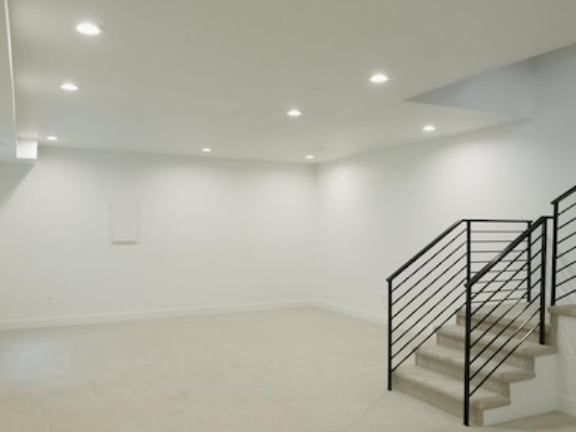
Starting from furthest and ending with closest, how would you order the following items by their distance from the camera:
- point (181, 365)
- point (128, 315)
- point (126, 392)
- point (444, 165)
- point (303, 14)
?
point (128, 315) → point (444, 165) → point (181, 365) → point (126, 392) → point (303, 14)

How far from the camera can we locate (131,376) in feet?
16.6

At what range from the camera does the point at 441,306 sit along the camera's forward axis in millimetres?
6705

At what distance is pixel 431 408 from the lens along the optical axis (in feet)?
13.3

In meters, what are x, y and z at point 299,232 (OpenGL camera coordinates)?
(0.20, -0.30, -9.29)

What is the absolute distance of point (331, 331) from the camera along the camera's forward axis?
7.11m

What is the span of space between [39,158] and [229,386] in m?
4.81

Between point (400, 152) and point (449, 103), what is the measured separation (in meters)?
2.52

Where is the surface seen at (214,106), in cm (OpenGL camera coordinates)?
(-70, 104, -494)

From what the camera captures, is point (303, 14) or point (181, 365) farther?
point (181, 365)

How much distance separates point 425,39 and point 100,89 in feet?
8.88

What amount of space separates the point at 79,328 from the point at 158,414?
3.92 meters

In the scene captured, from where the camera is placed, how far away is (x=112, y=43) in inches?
130

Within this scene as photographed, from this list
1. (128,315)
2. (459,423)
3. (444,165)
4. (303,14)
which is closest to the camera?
(303,14)

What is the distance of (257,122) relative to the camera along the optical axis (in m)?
5.72

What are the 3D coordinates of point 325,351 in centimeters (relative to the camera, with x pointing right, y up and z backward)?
(45, -159, -602)

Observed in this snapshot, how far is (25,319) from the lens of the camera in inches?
292

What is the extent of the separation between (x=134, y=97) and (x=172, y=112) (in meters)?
0.62

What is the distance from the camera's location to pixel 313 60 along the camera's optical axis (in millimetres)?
3586

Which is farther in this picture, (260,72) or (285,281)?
(285,281)

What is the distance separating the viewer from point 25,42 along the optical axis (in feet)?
10.7

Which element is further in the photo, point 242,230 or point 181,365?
point 242,230

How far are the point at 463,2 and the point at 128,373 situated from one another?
14.5 feet
